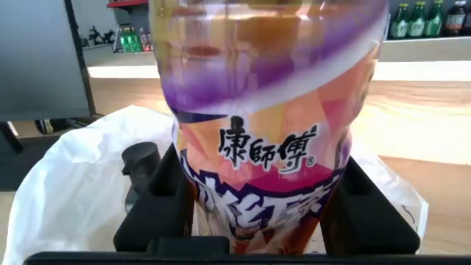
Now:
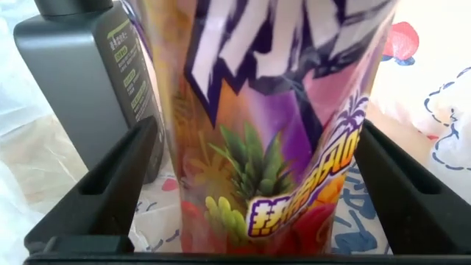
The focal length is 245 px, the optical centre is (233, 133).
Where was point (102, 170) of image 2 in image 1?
on the gripper
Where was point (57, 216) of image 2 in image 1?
on the gripper
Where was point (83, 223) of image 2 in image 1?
on the gripper
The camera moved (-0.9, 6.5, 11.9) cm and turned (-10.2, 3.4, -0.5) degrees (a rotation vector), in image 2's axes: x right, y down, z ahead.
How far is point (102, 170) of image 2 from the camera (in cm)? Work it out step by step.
In image 1: it moves with the camera, so can't triangulate
Estimated depth ≈ 8.4 cm
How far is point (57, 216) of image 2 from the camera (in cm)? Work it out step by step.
In image 1: it moves with the camera, so can't triangulate
Estimated depth ≈ 6.6 cm
